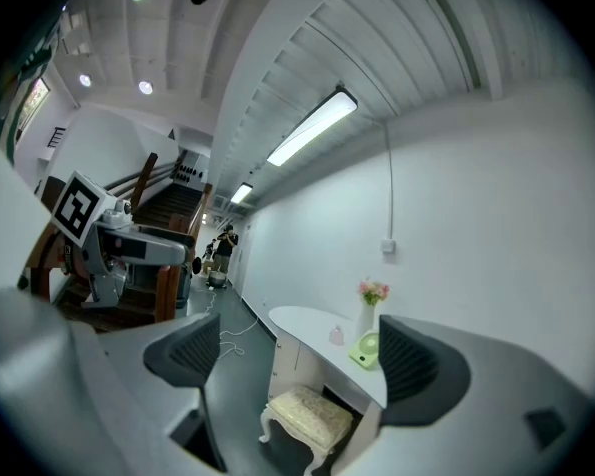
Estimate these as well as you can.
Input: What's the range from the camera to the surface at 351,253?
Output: The surface at 351,253 sits about 120.7 cm away.
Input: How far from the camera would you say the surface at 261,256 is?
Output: 279.8 cm.
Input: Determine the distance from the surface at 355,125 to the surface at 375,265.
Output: 141.7 cm
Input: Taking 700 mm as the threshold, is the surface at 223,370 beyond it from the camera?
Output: yes
